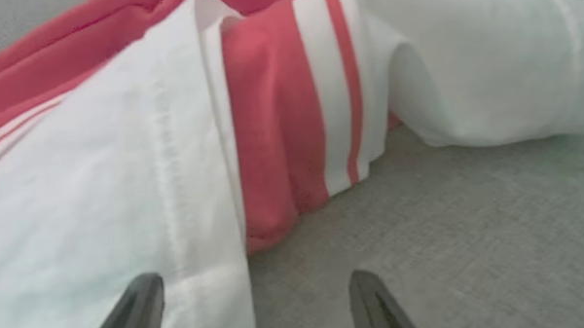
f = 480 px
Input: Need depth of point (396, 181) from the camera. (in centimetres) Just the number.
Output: 17.1
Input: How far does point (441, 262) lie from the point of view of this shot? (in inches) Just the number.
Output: 5.7
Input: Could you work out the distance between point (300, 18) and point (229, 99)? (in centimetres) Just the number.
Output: 2.9
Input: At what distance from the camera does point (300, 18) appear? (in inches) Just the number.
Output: 5.2
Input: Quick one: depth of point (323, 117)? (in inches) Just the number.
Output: 5.3
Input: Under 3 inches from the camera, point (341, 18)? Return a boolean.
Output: false
